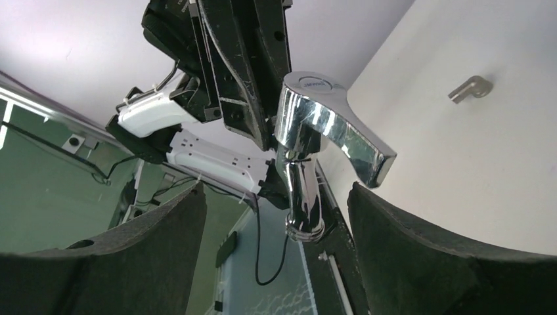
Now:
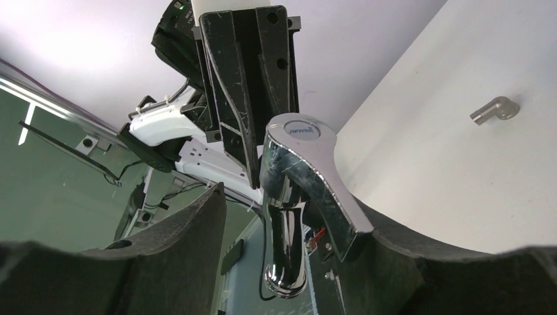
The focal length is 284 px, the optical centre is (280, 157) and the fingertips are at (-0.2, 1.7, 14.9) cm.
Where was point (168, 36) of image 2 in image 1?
[159, 17]
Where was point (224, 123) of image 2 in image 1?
[224, 98]
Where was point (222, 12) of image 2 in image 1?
out of view
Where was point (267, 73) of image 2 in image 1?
[266, 45]
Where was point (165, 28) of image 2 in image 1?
[155, 9]
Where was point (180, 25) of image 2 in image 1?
[170, 6]
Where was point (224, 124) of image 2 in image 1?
[225, 98]
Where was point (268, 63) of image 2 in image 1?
[266, 36]
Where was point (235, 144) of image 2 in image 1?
[236, 118]
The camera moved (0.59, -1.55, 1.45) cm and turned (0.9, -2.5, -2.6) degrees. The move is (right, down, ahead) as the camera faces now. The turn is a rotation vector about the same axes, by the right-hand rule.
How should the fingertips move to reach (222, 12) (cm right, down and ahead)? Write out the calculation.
Match in image 1: out of view, so can't triangulate
Depth by eye ~ 18.8 cm
Right of the camera = (x - centre x) * depth / focal length = (222 - 280) * 18.8 / 284 = -3.8 cm
Down from the camera = (y - centre y) * depth / focal length = (12 - 157) * 18.8 / 284 = -9.6 cm
From the fingertips = (right, down, depth) - fingertips = (-3.8, -9.6, 18.8) - (-0.2, 1.7, 14.9) = (-3.6, -11.3, 3.9) cm
If I closed now, would that point be between the fingertips? no
